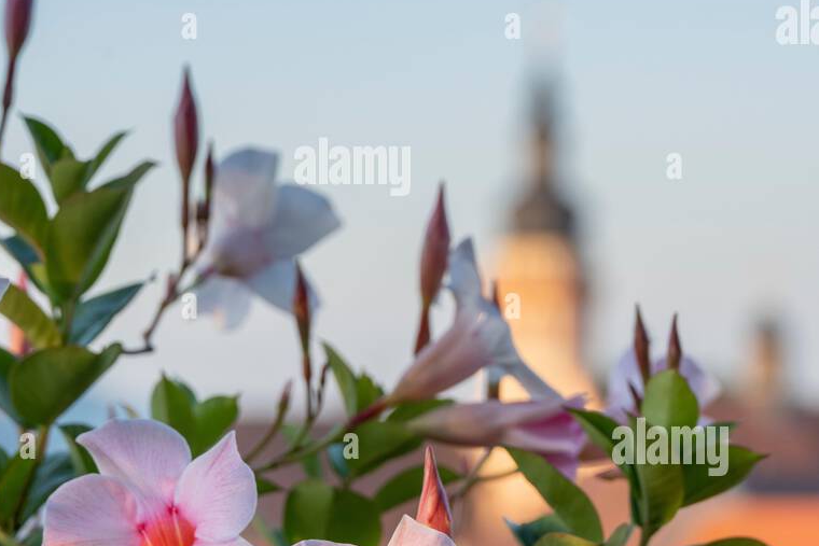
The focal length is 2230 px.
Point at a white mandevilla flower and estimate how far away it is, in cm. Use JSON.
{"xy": [257, 236], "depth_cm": 87.7}
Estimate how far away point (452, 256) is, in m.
0.814
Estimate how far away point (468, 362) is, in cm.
79.5
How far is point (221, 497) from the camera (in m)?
0.649
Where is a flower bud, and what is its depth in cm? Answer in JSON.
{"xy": [433, 264], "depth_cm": 80.4}
